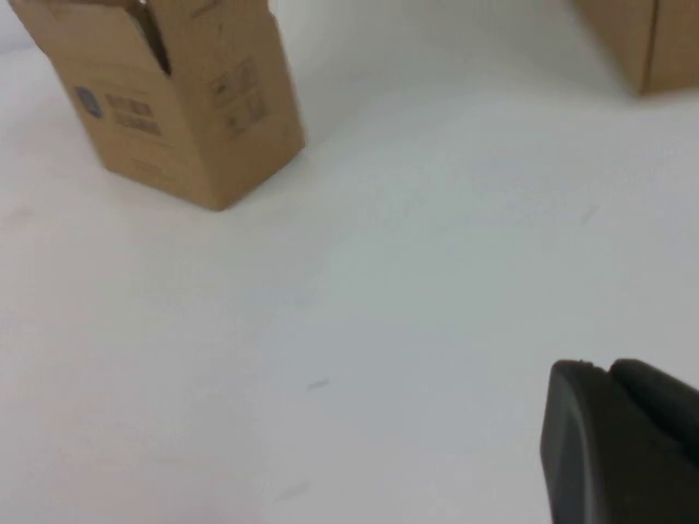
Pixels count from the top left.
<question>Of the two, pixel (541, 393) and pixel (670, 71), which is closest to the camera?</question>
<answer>Pixel (541, 393).</answer>
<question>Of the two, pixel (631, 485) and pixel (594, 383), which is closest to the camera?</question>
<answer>Pixel (631, 485).</answer>
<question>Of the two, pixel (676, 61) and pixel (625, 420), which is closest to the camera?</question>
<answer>Pixel (625, 420).</answer>
